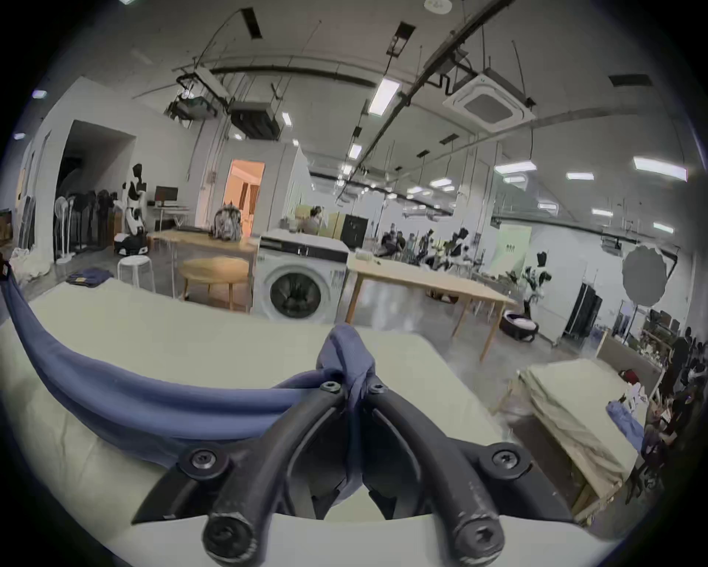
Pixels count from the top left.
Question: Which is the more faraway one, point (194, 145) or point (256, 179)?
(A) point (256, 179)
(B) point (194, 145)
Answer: A

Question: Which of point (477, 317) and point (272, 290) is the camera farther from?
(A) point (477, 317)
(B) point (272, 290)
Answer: A

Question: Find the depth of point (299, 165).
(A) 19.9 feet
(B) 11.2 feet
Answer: A

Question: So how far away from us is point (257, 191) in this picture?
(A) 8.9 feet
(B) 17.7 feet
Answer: B

